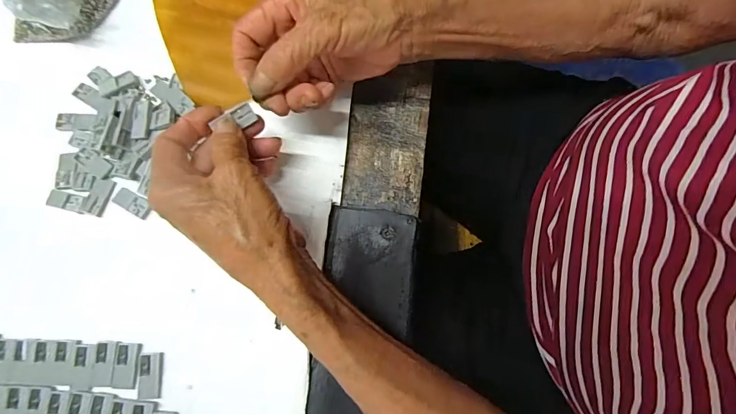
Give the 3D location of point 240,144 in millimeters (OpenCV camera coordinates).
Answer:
(-73, -36, 226)

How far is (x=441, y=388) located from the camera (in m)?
0.211

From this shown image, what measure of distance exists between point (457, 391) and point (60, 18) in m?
0.385

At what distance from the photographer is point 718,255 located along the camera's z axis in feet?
0.648

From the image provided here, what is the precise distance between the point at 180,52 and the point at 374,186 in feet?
0.586

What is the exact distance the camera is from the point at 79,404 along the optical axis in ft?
0.817

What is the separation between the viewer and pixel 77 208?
284 millimetres

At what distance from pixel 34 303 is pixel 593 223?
1.280ft

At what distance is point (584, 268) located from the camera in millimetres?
276

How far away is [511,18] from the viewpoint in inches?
10.48

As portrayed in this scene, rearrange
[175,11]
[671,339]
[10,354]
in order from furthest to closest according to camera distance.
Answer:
[175,11] → [10,354] → [671,339]

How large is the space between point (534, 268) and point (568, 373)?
79 millimetres

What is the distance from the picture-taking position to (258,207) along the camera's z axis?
0.643 feet

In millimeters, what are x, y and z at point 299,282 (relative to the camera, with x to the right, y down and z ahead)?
(-33, 37, 192)

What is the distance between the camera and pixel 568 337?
0.906 feet

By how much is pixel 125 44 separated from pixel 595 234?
0.391 metres

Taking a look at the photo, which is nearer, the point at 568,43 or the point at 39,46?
the point at 568,43

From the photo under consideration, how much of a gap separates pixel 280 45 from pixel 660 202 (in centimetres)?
23.9

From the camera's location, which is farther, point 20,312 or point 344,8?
point 20,312

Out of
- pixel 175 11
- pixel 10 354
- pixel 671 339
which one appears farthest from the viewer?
pixel 175 11

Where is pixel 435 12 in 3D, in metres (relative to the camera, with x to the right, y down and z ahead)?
(0.042, -0.119, 0.243)

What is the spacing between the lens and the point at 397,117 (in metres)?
0.304

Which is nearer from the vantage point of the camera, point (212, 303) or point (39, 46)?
point (212, 303)
